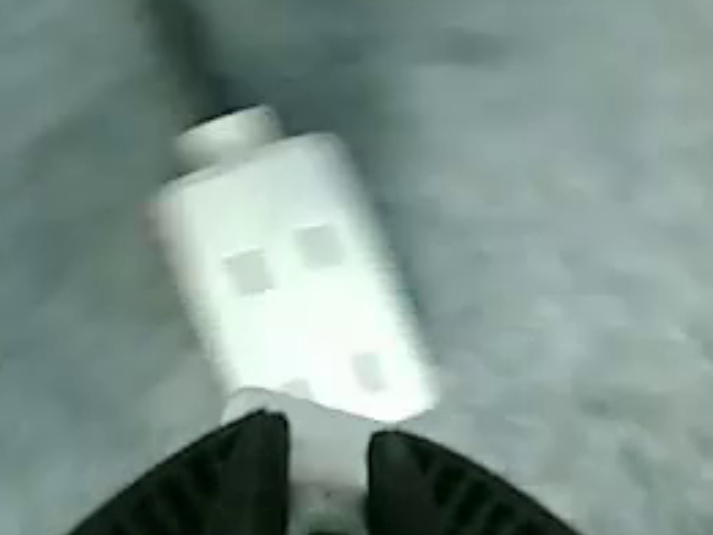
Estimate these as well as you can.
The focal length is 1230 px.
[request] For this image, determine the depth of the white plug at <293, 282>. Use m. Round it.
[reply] approx. 0.20 meters
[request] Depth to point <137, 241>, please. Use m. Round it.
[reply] approx. 0.21 meters
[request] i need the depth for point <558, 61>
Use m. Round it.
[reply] approx. 0.23 meters
